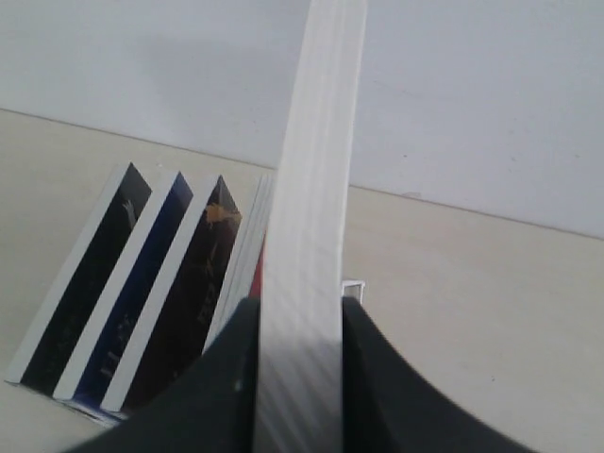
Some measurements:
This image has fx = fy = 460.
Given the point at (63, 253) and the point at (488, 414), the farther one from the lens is the point at (63, 253).
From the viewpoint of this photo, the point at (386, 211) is 51.6cm away.
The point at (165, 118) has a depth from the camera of 57.0cm.
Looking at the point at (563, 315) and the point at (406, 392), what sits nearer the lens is the point at (406, 392).
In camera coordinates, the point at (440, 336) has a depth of 42.7cm.
